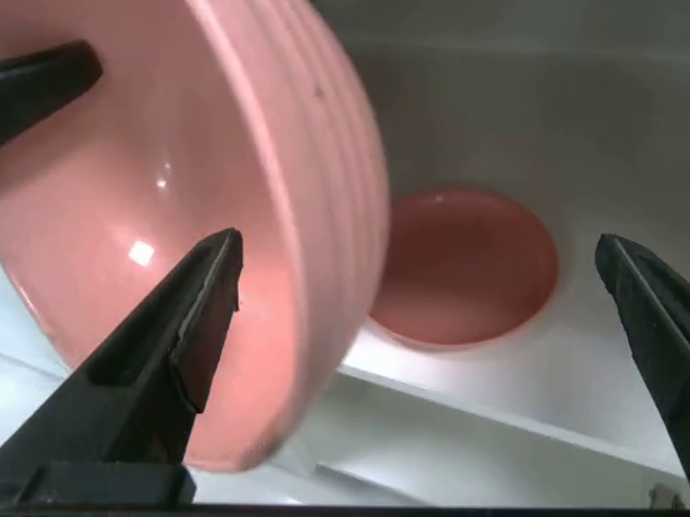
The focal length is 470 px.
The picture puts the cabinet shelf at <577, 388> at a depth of 307mm.
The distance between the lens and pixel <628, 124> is 497mm.
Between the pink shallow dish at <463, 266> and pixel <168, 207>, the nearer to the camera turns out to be pixel <168, 207>.
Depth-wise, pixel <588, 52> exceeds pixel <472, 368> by 232mm.
